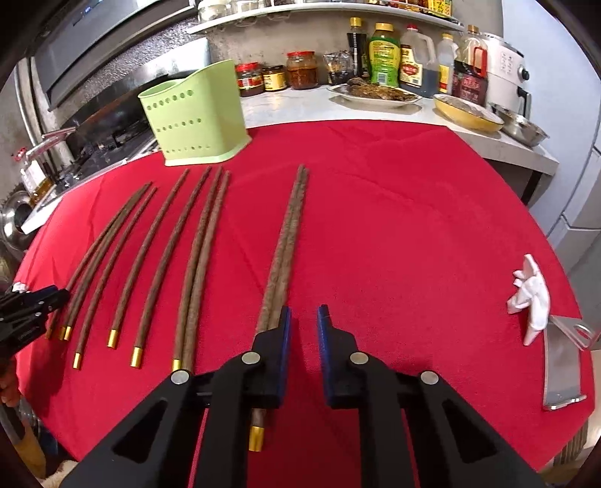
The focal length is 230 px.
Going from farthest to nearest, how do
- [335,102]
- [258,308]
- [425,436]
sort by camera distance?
[335,102]
[258,308]
[425,436]

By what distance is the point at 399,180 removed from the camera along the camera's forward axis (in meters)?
0.220

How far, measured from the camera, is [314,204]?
0.205m

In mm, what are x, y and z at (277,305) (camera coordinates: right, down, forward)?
(-16, 31, 143)

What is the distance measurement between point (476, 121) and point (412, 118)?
0.148 m

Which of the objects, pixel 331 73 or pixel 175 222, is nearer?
pixel 175 222

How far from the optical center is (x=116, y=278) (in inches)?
6.83

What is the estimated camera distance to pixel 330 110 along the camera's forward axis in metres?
0.397

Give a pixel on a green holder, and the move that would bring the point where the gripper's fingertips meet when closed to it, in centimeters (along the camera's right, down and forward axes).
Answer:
[195,116], offset (-13.8, -21.4, 10.2)

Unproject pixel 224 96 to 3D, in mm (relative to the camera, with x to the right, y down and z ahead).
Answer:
(-101, -204, 231)

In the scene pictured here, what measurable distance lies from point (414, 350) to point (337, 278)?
0.070 meters

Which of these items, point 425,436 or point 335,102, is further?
point 335,102

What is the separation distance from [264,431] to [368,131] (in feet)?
1.217

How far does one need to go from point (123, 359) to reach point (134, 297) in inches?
2.19

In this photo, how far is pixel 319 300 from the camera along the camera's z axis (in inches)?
5.79

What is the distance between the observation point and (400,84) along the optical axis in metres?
0.545

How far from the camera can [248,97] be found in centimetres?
57.7

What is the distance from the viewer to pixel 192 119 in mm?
236
